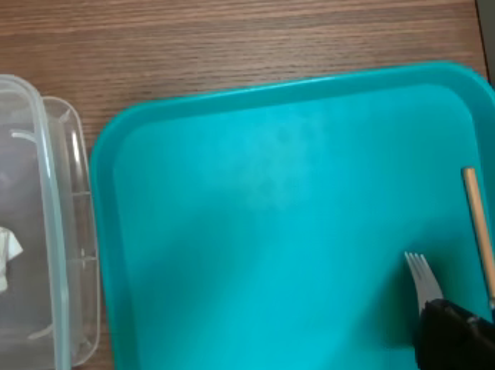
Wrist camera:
How far is it from the fingertips to the white fork (m)?

0.30 meters.

how far from the teal tray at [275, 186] are the gripper tips right now
Report lengths in m.

0.25 meters.

